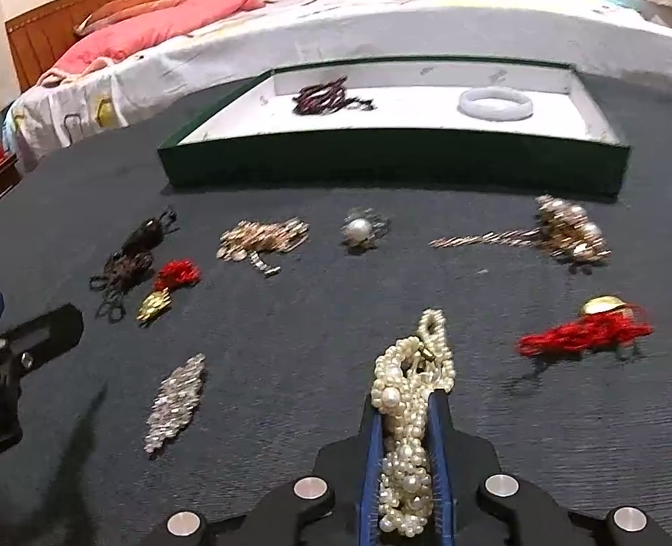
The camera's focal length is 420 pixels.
Roughly how far is the pearl brooch seen at (x=360, y=230) from the silver brooch seen at (x=175, y=403) in the actual scene? The distance is about 115 millimetres.
camera to the surface at (x=314, y=450) distance pls I'd estimate 130 millimetres.
please estimate depth for the pearl brooch seen at (x=360, y=230) Maybe 200 millimetres.
how much further back is the surface at (x=504, y=62) compared to the green tray seen at (x=393, y=168) 104 millimetres, approximately.
